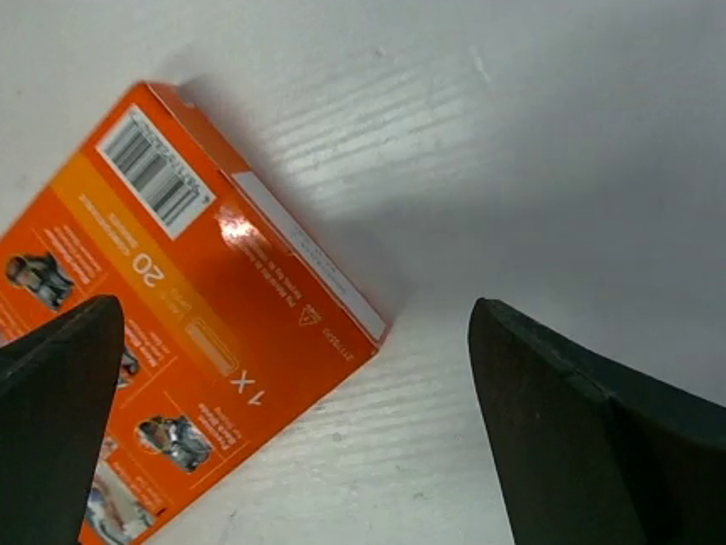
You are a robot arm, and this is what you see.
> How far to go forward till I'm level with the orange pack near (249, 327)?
~0.01 metres
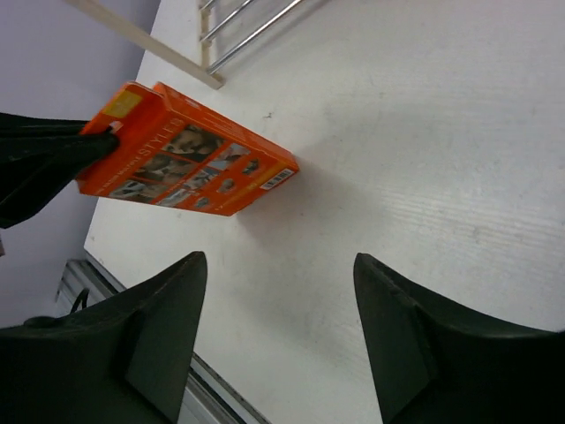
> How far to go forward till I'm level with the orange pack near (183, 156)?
~0.12 metres
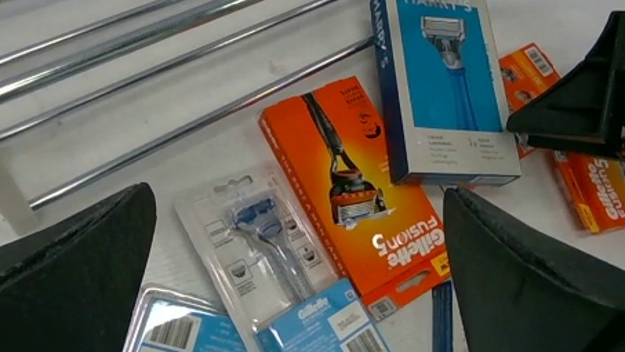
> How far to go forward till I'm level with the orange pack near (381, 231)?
~0.14 metres
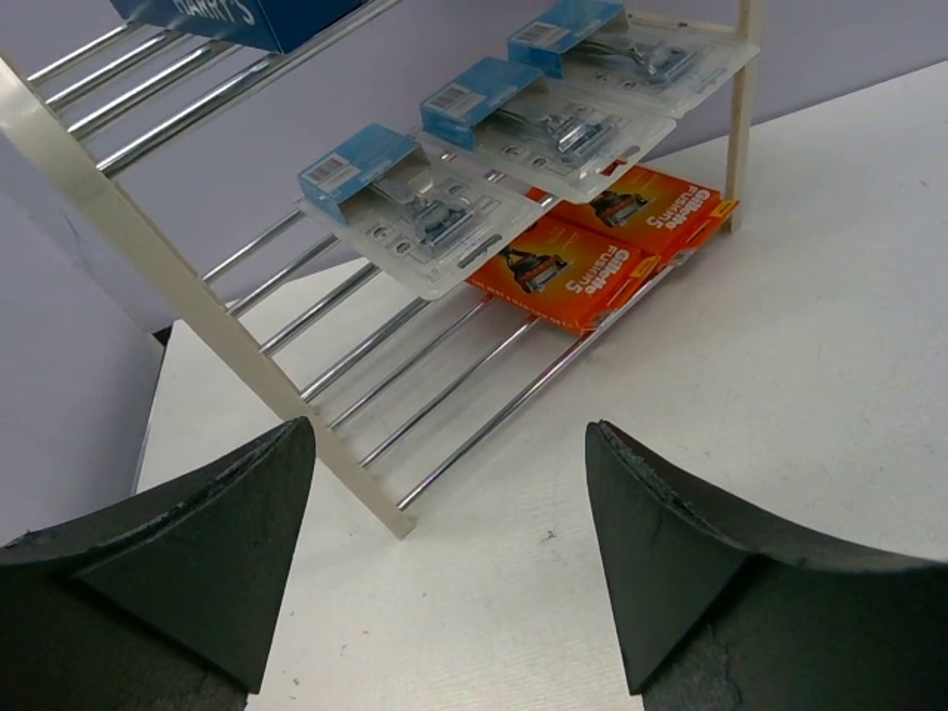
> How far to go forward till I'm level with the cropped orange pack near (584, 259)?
~0.34 metres
